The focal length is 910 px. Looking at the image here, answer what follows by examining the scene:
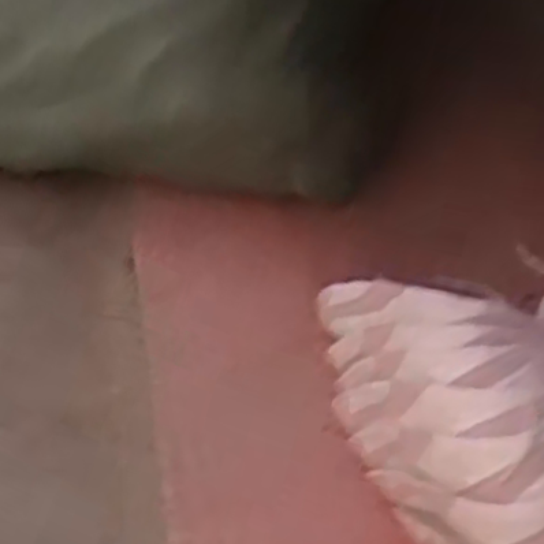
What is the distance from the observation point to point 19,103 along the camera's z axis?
2.906ft

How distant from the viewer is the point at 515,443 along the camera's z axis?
25.19 inches

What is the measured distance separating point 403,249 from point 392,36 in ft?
1.10

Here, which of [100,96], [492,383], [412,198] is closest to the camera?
[492,383]

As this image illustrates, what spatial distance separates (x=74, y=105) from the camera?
2.860ft

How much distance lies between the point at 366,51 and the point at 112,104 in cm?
27.0

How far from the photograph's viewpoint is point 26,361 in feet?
2.85

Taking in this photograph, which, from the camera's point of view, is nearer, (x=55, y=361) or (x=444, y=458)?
(x=444, y=458)

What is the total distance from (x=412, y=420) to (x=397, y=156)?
44.6 centimetres

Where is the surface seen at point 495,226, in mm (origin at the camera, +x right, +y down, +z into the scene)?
(283, -59, 1180)

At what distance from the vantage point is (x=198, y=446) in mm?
769

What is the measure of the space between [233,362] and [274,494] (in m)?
0.13

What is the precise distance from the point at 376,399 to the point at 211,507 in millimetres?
160

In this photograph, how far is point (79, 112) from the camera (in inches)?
34.51

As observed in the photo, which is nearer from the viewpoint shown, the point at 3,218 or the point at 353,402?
the point at 353,402

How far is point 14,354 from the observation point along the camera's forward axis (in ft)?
2.87

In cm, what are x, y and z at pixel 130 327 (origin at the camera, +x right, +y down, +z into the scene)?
(-13.9, 5.4, 88.6)

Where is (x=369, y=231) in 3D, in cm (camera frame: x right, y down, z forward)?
(11.9, -5.0, 112.7)

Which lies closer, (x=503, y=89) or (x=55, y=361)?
(x=55, y=361)

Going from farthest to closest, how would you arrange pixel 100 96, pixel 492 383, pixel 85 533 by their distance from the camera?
pixel 100 96 > pixel 85 533 > pixel 492 383

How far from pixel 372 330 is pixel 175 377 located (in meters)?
0.19

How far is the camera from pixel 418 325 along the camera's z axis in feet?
2.36

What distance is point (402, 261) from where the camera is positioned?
1.18 meters
